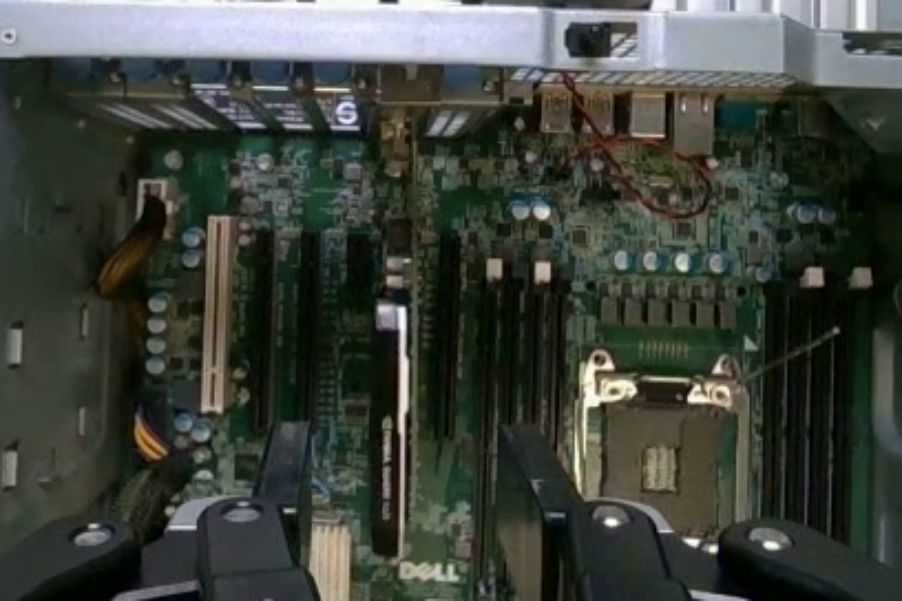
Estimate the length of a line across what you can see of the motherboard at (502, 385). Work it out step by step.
Actual size: about 31.2 cm
Edge pixels: (140, 385), (852, 385)
Size in pixels = 852 - 140 = 712 px
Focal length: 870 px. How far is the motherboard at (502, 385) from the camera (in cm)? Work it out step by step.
Depth = focal length * actual size / size in pixels = 870 * 31.2 / 712 = 38.1 cm
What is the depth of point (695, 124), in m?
0.36
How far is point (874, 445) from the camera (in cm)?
37.2
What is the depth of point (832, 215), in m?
0.38
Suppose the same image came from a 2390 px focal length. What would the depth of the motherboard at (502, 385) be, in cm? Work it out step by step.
Depth = focal length * actual size / size in pixels = 2390 * 31.2 / 712 = 104.7 cm
